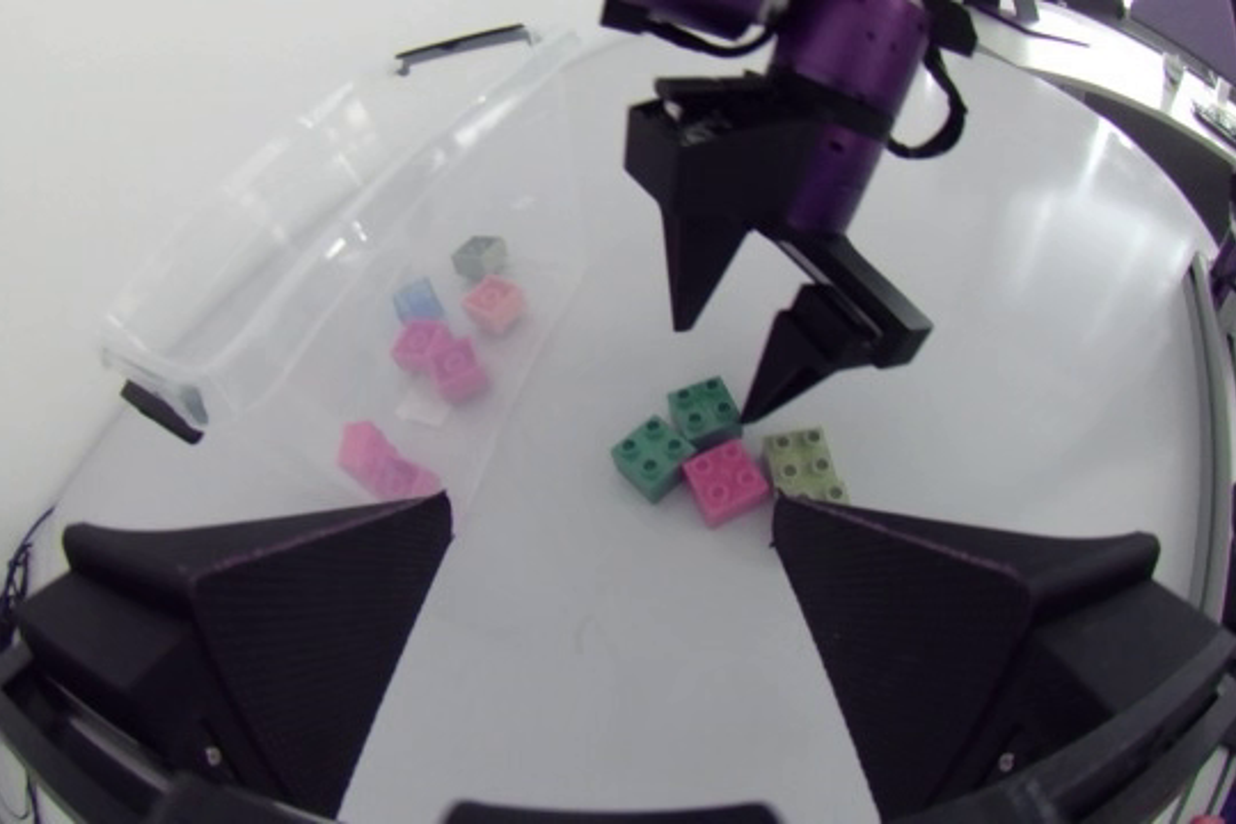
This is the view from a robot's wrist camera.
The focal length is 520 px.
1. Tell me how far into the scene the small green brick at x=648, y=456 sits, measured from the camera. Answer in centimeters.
25.1 cm.
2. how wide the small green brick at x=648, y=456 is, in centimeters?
3.5 cm.
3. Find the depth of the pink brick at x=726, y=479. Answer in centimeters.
23.8 cm.
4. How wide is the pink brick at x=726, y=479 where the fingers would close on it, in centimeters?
3.1 cm.
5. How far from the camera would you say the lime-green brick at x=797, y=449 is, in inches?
9.4 in.
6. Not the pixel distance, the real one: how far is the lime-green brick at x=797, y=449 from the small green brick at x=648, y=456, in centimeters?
7.3 cm.
